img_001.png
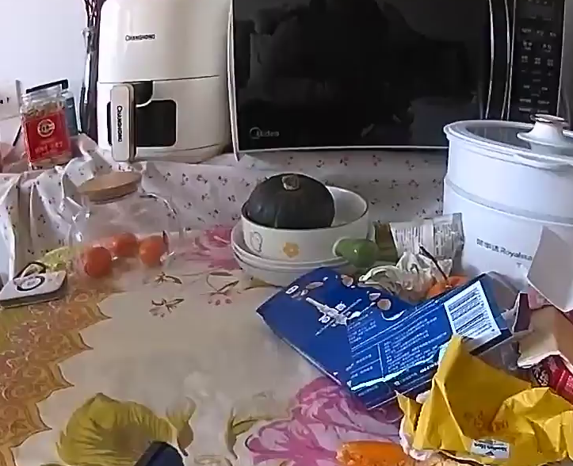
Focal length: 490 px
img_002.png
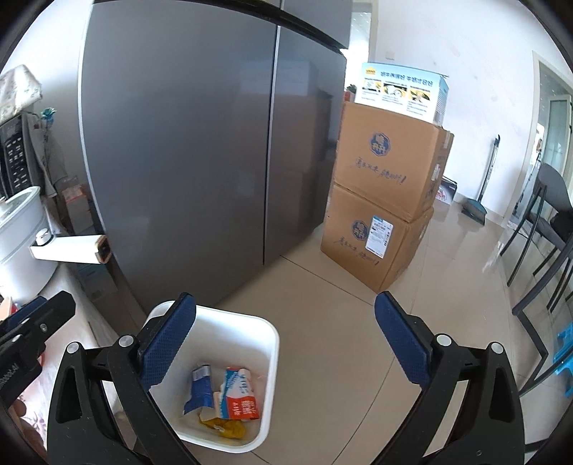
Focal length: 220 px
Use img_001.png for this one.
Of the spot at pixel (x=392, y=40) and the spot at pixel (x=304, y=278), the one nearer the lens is the spot at pixel (x=304, y=278).
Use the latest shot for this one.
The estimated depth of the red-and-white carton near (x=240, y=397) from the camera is 348 millimeters.
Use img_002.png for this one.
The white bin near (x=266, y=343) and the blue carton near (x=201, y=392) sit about 213 millimeters from each other.
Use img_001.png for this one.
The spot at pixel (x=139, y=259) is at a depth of 669 millimeters.
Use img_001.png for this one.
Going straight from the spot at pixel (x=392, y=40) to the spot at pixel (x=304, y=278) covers 343 millimeters.
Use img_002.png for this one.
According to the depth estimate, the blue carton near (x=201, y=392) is 358 millimeters from the camera.
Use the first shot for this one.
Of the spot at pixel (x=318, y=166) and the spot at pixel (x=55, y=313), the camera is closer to the spot at pixel (x=55, y=313).
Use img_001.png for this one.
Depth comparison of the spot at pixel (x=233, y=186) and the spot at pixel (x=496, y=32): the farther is the spot at pixel (x=233, y=186).
